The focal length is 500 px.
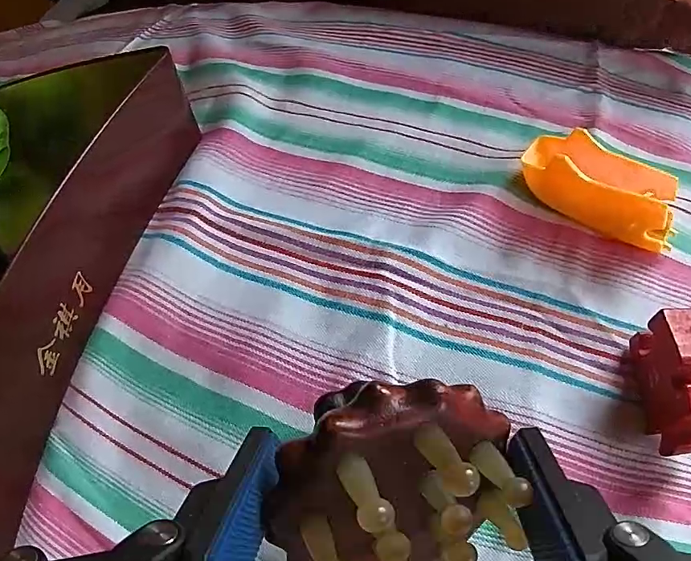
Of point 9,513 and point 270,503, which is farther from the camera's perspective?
point 9,513

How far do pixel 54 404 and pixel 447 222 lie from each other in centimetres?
17.1

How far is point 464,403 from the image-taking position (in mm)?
101

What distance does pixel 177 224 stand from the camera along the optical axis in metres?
0.205

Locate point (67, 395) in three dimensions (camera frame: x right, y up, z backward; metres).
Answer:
(-0.107, -0.042, -0.163)

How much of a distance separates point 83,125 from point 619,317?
0.302 metres

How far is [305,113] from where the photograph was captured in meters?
0.252

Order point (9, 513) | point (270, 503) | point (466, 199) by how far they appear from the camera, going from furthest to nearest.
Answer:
point (466, 199)
point (9, 513)
point (270, 503)

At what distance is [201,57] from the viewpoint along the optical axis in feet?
1.025

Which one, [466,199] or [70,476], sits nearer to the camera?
[70,476]

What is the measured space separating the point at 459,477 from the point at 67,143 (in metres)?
0.301

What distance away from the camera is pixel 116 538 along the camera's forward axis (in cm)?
13.4

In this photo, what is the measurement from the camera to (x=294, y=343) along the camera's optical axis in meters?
0.173

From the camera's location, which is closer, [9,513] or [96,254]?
[9,513]

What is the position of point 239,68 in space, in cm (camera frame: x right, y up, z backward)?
(-6.8, 13.2, -28.4)

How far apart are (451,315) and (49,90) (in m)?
0.266

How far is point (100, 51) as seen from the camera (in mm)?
371

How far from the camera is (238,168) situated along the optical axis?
0.228 metres

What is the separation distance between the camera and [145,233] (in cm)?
20.8

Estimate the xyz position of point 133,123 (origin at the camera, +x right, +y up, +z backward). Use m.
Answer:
(-0.092, 0.068, -0.192)

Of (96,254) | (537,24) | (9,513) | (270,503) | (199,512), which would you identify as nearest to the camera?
(199,512)

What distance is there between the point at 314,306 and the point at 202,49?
24.4 centimetres

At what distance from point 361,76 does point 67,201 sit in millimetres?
178
